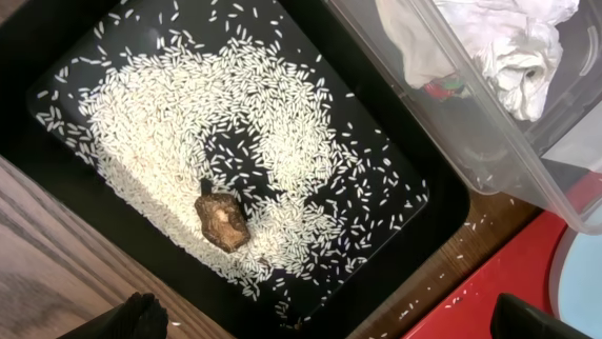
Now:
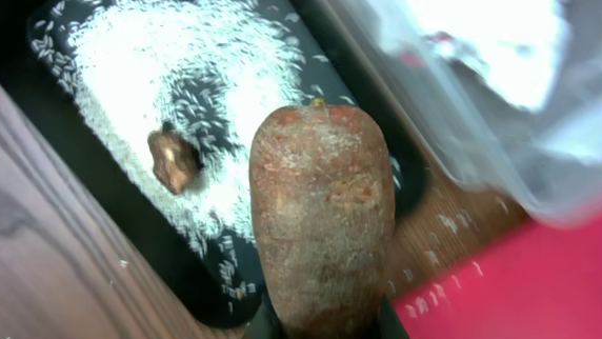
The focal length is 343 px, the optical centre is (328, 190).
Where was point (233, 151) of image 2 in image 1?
[276, 197]
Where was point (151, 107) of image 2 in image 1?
[184, 167]
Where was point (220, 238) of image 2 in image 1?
[273, 282]
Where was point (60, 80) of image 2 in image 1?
[77, 153]
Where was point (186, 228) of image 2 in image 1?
[238, 279]
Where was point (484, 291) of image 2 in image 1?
[505, 277]
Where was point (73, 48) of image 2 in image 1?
[86, 117]
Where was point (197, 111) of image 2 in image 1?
[234, 163]
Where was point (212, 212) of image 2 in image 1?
[262, 259]
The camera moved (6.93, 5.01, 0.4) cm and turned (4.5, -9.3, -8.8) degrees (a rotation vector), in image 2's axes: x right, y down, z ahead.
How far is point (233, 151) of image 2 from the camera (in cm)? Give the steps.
Match in image 1: (276, 197)
Lens distortion: small
Corrected for the turn = (276, 197) rotated by (-4.5, 9.3, 8.8) degrees = (329, 220)
Shift in x = 329 - 233 = 96 px
Pixels from centre = 329 - 328 = 1 px
Depth = (focal length * move right - pixels from centre * move ahead) / shift = (343 * 6.93 - 1 * 0.4) / 96 = (2376.99 - 0.4) / 96 = 2376.59 / 96 = 24.8 cm
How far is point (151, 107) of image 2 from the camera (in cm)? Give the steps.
Match in image 1: (184, 167)
Lens distortion: small
Corrected for the turn = (184, 167) rotated by (-4.5, 9.3, 8.8) degrees = (249, 178)
Shift in x = 249 - 151 = 98 px
Pixels from centre = 249 - 328 = -79 px
Depth = (focal length * move right - pixels from centre * move ahead) / shift = (343 * 6.93 - (-79) * 0.4) / 98 = (2376.99 - (-31.6)) / 98 = 2408.59 / 98 = 24.6 cm
